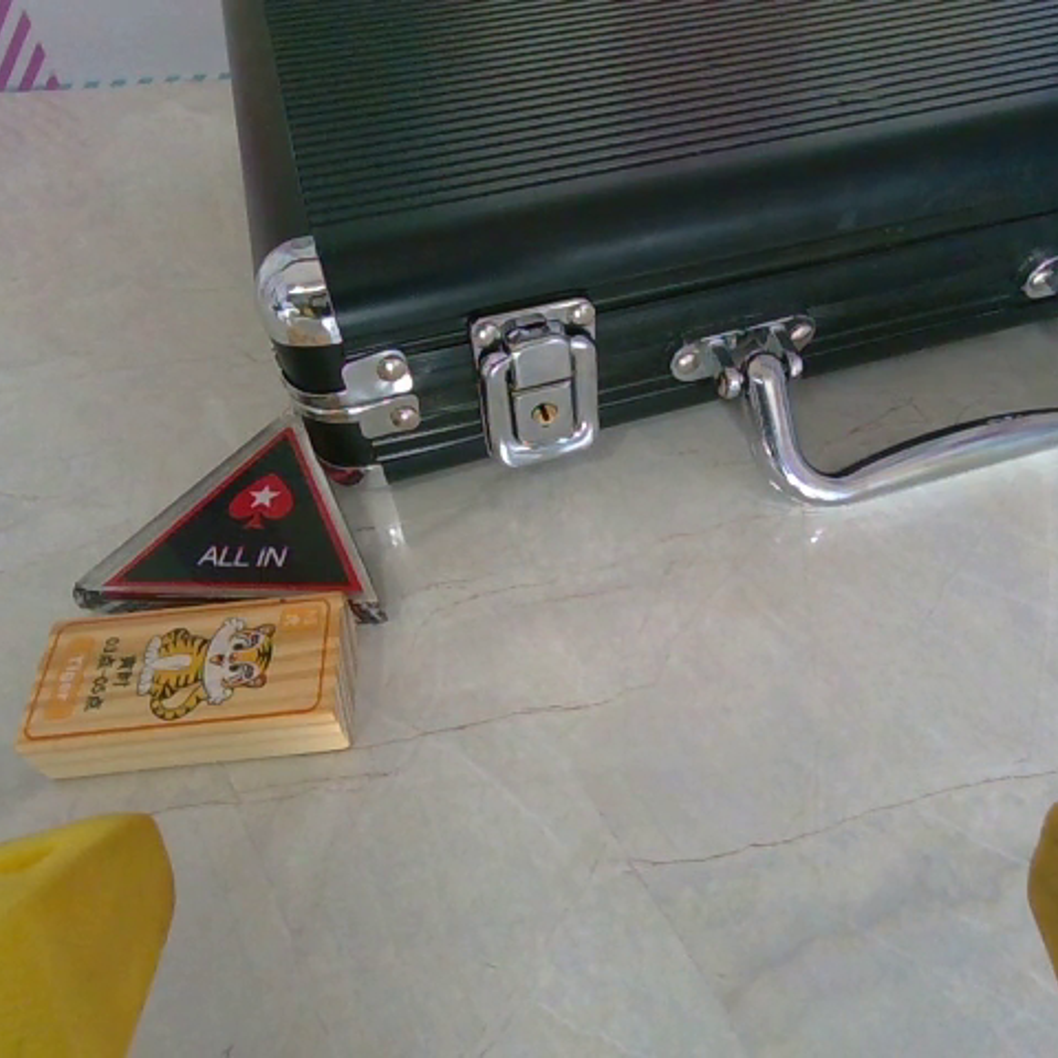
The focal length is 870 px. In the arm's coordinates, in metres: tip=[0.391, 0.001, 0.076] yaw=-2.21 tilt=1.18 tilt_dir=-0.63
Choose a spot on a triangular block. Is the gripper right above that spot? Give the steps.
Triangular block: pixel (239, 532)
Where the gripper would land: (606, 1006)
Error right in the image ≈ -0.083 m
Error up in the image ≈ 0.097 m
Image right, in the arm's axes = (cos(yaw), sin(yaw)) = (cos(-2.21), sin(-2.21)) = (-0.597, -0.803)
Image up, in the arm's axes = (-sin(yaw), cos(yaw)) = (0.803, -0.597)
Move = error right · image right + error up · image up = -0.083 · (-0.597, -0.803) + 0.097 · (0.803, -0.597) = (0.127, 0.009) m
Target = tip + move = (0.391, 0.001) + (0.127, 0.009) = (0.518, 0.010) m
Length of the move = √(0.127² + 0.009²) = 0.127 m
Lined up (within 0.02 m)? 0.127 ≥ 0.02, so no
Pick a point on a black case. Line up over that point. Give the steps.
Black case: pixel (772, 199)
Where the gripper would land: (606, 1006)
Error right in the image ≈ 0.038 m
Error up in the image ≈ 0.138 m
Image right, in the arm's axes = (cos(yaw), sin(yaw)) = (cos(-2.21), sin(-2.21)) = (-0.597, -0.803)
Image up, in the arm's axes = (-sin(yaw), cos(yaw)) = (0.803, -0.597)
Move = error right · image right + error up · image up = 0.038 · (-0.597, -0.803) + 0.138 · (0.803, -0.597) = (0.088, -0.113) m
Target = tip + move = (0.391, 0.001) + (0.088, -0.113) = (0.479, -0.112) m
Length of the move = √(0.088² + (-0.113)²) = 0.143 m
Lined up before the move (within 0.02 m)? 0.143 ≥ 0.02, so no
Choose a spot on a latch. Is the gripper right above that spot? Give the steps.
Latch: pixel (534, 386)
Where the gripper would land: (606, 1006)
Error right in the image ≈ -0.014 m
Error up in the image ≈ 0.114 m
Image right, in the arm's axes = (cos(yaw), sin(yaw)) = (cos(-2.21), sin(-2.21)) = (-0.597, -0.803)
Image up, in the arm's axes = (-sin(yaw), cos(yaw)) = (0.803, -0.597)
Move = error right · image right + error up · image up = -0.014 · (-0.597, -0.803) + 0.114 · (0.803, -0.597) = (0.100, -0.057) m
Target = tip + move = (0.391, 0.001) + (0.100, -0.057) = (0.491, -0.056) m
Length of the move = √(0.100² + (-0.057)²) = 0.115 m
Lined up (within 0.02 m)? 0.115 ≥ 0.02, so no
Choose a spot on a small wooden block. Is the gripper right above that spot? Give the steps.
Small wooden block: pixel (184, 686)
Where the gripper would land: (606, 1006)
Error right in the image ≈ -0.080 m
Error up in the image ≈ 0.053 m
Image right, in the arm's axes = (cos(yaw), sin(yaw)) = (cos(-2.21), sin(-2.21)) = (-0.597, -0.803)
Image up, in the arm's axes = (-sin(yaw), cos(yaw)) = (0.803, -0.597)
Move = error right · image right + error up · image up = -0.080 · (-0.597, -0.803) + 0.053 · (0.803, -0.597) = (0.090, 0.033) m
Target = tip + move = (0.391, 0.001) + (0.090, 0.033) = (0.481, 0.034) m
Length of the move = √(0.090² + 0.033²) = 0.096 m
Lined up (within 0.02 m)? 0.096 ≥ 0.02, so no
